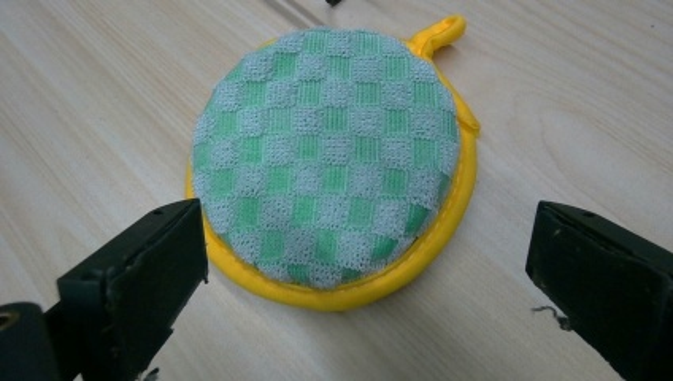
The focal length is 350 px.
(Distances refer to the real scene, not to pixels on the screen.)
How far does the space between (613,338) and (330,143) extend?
0.311ft

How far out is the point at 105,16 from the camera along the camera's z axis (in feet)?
0.645

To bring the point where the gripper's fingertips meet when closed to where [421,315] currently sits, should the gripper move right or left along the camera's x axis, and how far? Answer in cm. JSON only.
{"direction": "right", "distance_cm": 2.5}

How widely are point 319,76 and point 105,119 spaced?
0.121 m

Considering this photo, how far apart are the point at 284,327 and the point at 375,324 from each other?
0.037 m

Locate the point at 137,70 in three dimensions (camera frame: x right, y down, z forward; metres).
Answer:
(-0.107, -0.064, 0.184)

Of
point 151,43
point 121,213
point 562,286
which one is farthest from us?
point 151,43

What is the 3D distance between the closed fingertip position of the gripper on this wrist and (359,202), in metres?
0.009

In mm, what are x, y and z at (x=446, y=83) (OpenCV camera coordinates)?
(49, -47, 153)

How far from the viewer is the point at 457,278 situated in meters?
0.140

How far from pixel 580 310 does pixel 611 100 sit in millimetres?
125

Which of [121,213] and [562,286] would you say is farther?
[121,213]

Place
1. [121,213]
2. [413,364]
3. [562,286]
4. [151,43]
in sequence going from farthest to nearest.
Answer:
[151,43], [121,213], [413,364], [562,286]

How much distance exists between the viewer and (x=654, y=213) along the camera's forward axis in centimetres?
13.9

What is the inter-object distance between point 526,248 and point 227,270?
119 mm

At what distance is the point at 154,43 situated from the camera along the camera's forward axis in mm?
188

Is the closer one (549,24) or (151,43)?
(549,24)

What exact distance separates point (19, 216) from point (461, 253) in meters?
0.207

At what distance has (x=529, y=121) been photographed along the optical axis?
6.09 inches

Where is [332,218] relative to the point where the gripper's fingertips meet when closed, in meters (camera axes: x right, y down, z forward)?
(-0.010, 0.003, 0.008)

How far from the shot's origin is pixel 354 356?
13.6cm

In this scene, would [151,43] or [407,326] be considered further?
[151,43]

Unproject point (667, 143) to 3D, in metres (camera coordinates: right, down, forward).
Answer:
(0.141, -0.020, 0.146)

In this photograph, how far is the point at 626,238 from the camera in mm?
68

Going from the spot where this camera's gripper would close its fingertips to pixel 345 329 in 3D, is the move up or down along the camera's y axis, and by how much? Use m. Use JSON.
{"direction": "down", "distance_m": 0.050}

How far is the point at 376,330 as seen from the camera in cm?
13.7

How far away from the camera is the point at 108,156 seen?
171 mm
